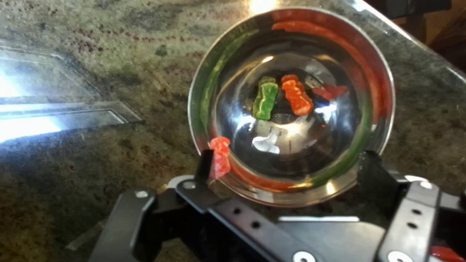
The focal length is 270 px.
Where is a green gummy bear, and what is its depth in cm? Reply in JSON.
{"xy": [265, 98], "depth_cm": 20.3}
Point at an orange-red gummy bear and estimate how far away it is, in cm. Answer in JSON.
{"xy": [297, 95], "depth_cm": 20.0}
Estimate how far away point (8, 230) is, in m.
0.30
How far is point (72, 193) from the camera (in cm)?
27.6
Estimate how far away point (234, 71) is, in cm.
19.6
